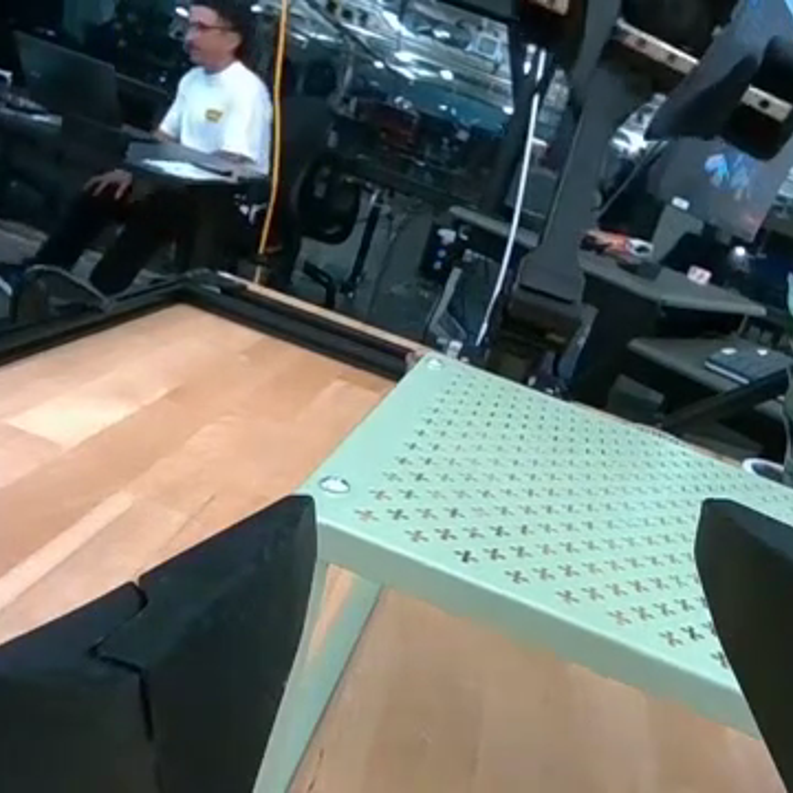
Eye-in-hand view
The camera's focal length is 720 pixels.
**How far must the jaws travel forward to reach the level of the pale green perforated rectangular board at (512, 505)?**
5.1 inches

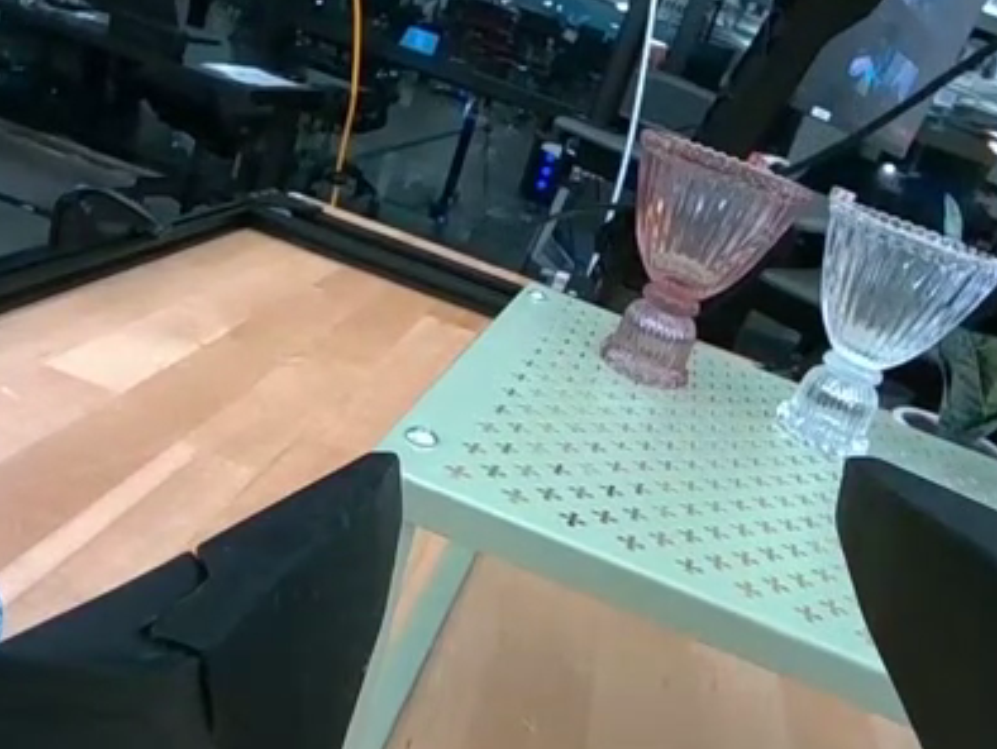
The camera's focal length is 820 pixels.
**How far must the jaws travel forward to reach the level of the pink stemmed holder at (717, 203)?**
7.7 inches

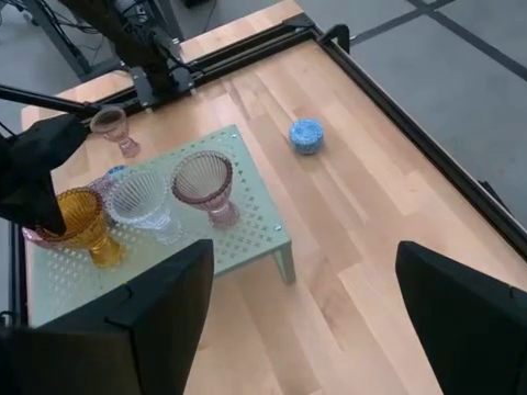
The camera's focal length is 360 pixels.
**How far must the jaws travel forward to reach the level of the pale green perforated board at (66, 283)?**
10.7 inches

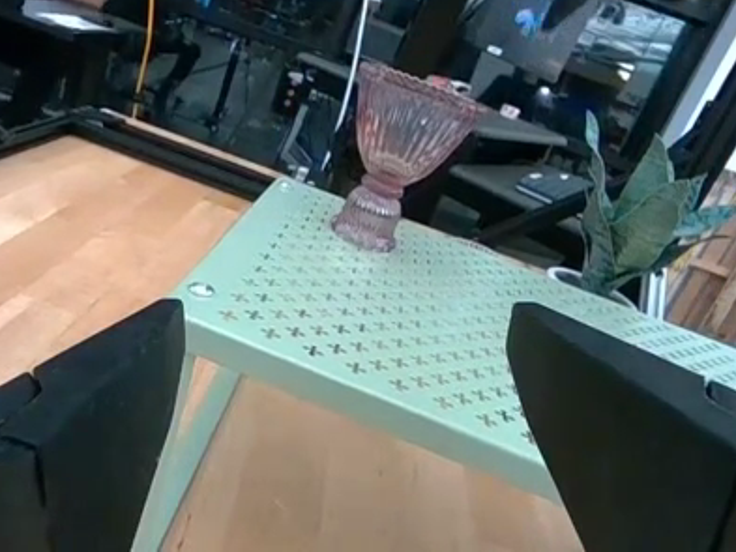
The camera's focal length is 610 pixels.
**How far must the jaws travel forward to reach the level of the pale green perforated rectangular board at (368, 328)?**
4.5 inches

